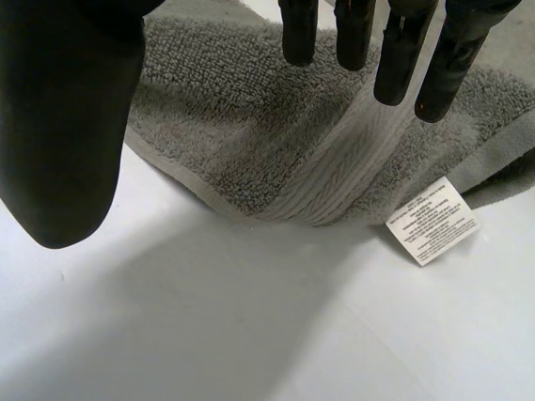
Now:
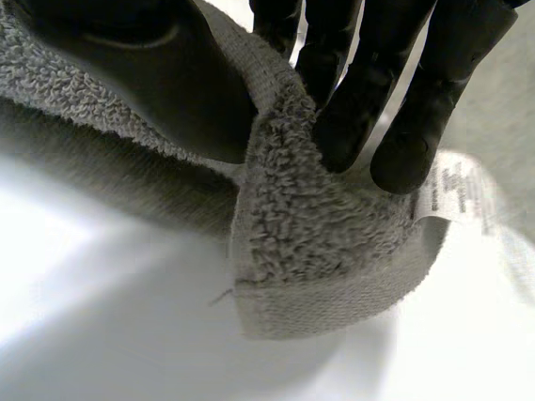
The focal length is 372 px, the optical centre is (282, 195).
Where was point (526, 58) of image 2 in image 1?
out of view
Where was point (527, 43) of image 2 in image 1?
out of view
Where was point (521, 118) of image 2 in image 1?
out of view
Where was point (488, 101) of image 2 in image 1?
out of view
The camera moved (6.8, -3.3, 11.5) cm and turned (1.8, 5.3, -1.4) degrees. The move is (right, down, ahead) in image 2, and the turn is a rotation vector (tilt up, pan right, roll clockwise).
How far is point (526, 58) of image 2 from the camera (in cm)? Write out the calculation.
Match in image 1: out of view, so can't triangulate
Estimated depth ≈ 44.6 cm
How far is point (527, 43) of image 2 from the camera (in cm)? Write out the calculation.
Match in image 1: out of view, so can't triangulate
Estimated depth ≈ 44.1 cm
